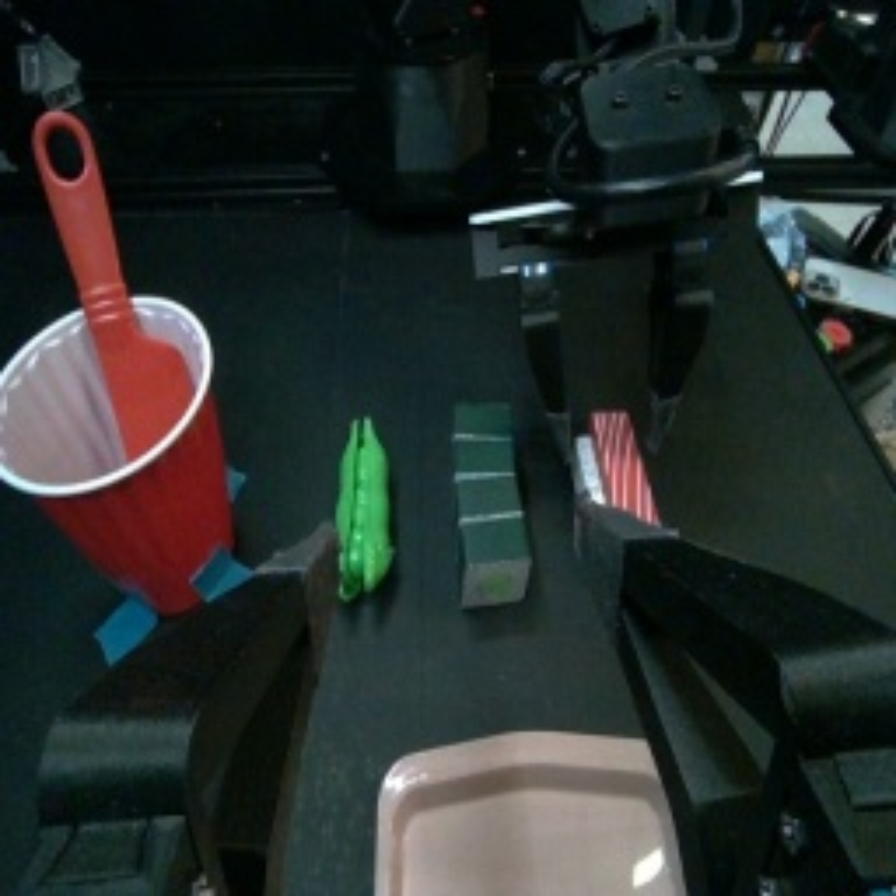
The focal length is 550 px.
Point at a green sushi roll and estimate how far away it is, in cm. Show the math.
Position in the image: (365, 516)
Opposite edges: (337, 511), (393, 511)
Span in the image = 393 − 337 = 56 px
Physical span ≈ 3.6 cm
Distance from the camera = focal length × physical span / span in the image = 550 × 3.6 / 56 = 35.4 cm
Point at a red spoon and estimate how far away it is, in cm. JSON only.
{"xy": [85, 222], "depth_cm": 28.2}
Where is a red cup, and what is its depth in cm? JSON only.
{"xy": [106, 418], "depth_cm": 32.2}
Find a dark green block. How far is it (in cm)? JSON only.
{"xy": [488, 502], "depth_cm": 33.7}
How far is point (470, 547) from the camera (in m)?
0.321
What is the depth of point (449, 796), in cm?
27.8
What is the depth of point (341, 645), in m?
0.326
